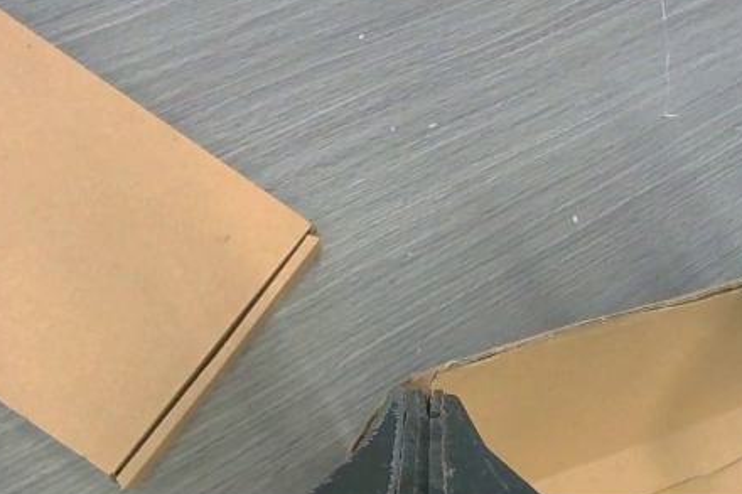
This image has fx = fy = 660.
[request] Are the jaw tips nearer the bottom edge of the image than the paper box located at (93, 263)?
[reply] yes
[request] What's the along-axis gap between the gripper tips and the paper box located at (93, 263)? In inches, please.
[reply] 4.4 inches
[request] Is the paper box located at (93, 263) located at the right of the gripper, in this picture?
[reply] no
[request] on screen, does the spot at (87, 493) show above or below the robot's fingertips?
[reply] below
